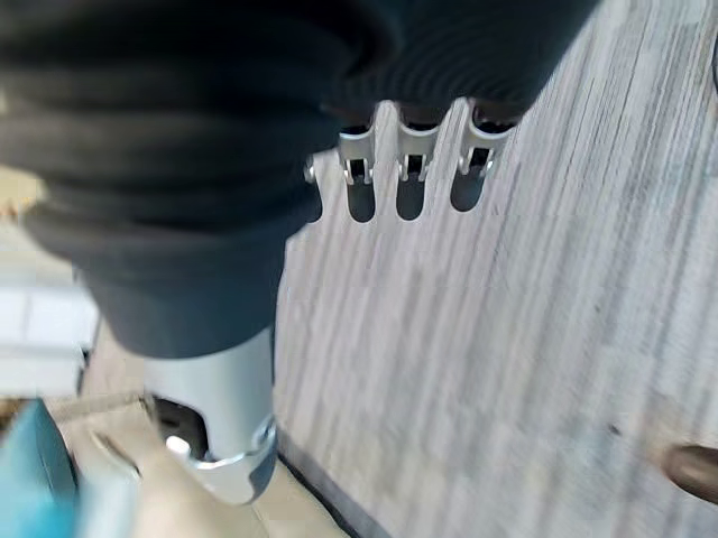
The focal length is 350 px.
Query: Pixel (x=427, y=466) is how far from the camera? (in cm) Round it.
Result: 77
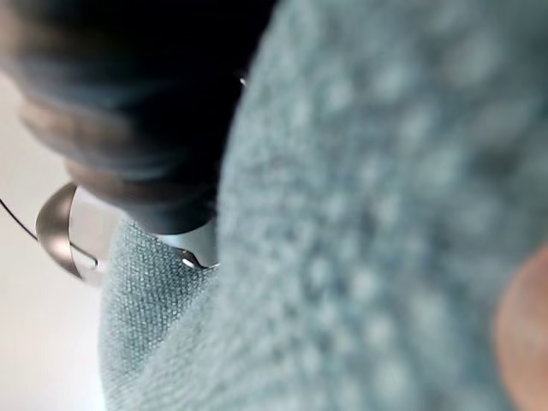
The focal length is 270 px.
Query: Pixel (x=394, y=98) is how far from the camera? (in cm) Round it.
Result: 4
